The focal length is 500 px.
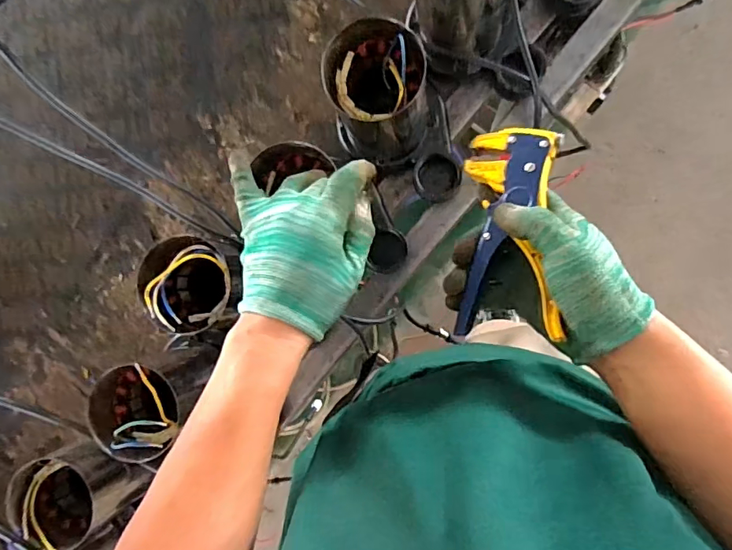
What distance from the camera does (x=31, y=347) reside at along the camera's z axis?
65.7 cm

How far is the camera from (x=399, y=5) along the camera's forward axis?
0.605 m

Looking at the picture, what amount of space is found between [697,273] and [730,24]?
61.8cm

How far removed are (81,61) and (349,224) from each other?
50.5cm

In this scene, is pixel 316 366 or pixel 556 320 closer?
pixel 556 320

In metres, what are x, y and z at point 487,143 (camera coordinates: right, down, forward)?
(0.099, -0.107, 0.407)

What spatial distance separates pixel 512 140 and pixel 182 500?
0.358 meters

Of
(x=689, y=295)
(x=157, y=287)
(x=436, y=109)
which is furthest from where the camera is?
(x=689, y=295)

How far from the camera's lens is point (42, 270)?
66.2cm

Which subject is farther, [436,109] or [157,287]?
[436,109]

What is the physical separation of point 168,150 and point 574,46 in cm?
50.7

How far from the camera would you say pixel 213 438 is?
343 mm

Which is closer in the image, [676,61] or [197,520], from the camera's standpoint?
[197,520]

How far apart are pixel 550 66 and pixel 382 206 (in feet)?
0.839

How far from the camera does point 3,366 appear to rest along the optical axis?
65.8 centimetres

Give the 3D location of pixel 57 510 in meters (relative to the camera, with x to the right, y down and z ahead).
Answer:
(-0.310, 0.236, 0.502)

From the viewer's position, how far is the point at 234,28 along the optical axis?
0.625m

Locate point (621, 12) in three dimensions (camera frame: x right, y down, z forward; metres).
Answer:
(0.292, -0.300, 0.570)

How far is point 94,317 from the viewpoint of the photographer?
2.154 feet

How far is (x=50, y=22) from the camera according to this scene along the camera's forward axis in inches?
26.02

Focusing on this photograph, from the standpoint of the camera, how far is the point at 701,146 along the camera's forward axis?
1250 mm

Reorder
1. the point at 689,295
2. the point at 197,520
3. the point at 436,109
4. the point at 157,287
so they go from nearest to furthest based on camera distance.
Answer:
the point at 197,520, the point at 157,287, the point at 436,109, the point at 689,295

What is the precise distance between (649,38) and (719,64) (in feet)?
0.607
